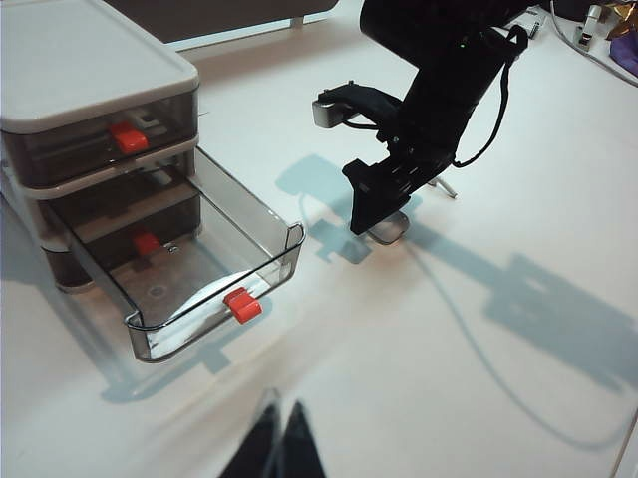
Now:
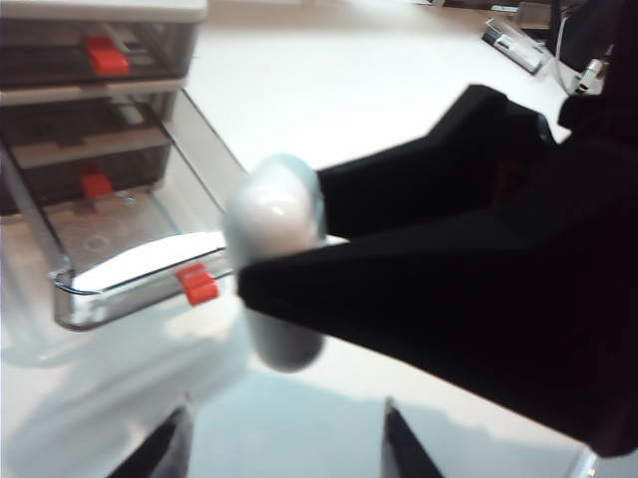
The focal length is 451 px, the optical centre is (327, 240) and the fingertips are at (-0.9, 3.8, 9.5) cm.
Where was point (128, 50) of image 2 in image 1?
[146, 124]
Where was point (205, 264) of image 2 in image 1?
[246, 286]
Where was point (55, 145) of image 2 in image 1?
[106, 218]
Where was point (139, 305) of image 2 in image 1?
[200, 332]
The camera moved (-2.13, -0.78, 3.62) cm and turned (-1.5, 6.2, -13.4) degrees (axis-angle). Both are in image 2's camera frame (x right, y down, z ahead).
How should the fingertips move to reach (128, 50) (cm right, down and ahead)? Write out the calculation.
Same point in image 1: (146, 124)
Lens distortion: small
With the camera's turn undone = (146, 124) rotated by (1.5, -6.2, 13.4) degrees = (121, 58)
Parallax in y = 58 − 50 = 8 px, too small to triangulate
Depth by eye ≈ 26.2 cm
Right of the camera ≈ -11.5 cm
Down from the camera ≈ -10.9 cm
From the fingertips = (right, down, depth) − fingertips = (-11.5, -10.9, 26.2) − (-0.9, 3.8, 9.5) = (-10.6, -14.7, 16.7) cm
Between the fingers? no
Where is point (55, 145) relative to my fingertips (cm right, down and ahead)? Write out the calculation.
Same point in image 1: (106, 218)
Lens distortion: small
With the camera's turn undone = (106, 218) rotated by (1.5, -6.2, 13.4) degrees = (55, 145)
Parallax in x = 55 − 55 = 0 px, too small to triangulate
Depth by eye ≈ 28.7 cm
Right of the camera = (x − centre x) × depth ÷ focal length = (55 − 327) × 28.7 ÷ 451 = -17.3 cm
Down from the camera = (y − centre y) × depth ÷ focal length = (145 − 240) × 28.7 ÷ 451 = -6.0 cm
From the fingertips = (right, down, depth) − fingertips = (-17.3, -6.0, 28.7) − (-0.9, 3.8, 9.5) = (-16.4, -9.8, 19.2) cm
Between the fingers? no
